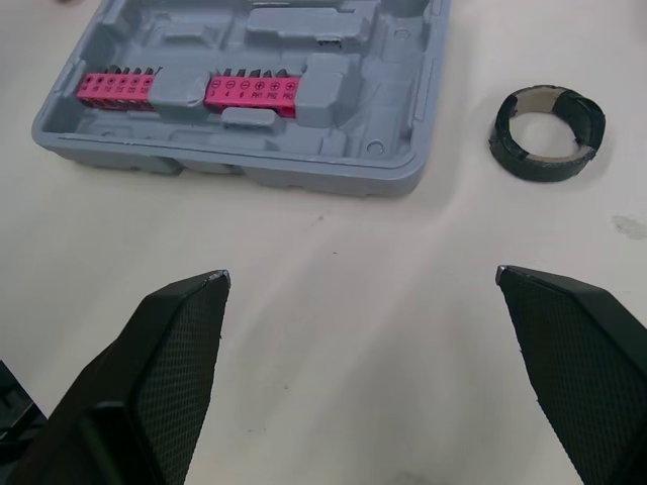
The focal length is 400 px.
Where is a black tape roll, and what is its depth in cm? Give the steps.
Pixel: (582, 115)
Edges: (496, 117), (597, 151)
Span in the image = √((597 - 496)² + (151 - 117)²) = 107 px
Real span ≈ 4.3 cm
Distance from the camera = focal length · real span / span in the image = 400 · 4.3 / 107 = 16.1 cm
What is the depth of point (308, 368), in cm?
15.6
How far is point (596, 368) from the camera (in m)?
0.066
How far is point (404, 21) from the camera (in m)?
0.217
